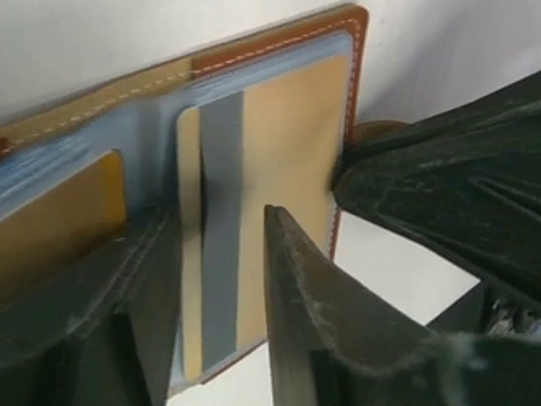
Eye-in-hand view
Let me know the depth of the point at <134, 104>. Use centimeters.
That's 12.7 centimeters.
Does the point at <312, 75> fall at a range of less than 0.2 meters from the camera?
Yes.
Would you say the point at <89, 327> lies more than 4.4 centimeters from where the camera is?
Yes.
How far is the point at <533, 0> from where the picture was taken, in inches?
Maybe 9.6 inches.
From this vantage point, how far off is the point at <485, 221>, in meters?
Depth: 0.180 meters.
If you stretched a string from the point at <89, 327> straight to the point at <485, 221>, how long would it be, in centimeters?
Roughly 13.1 centimeters in a straight line.
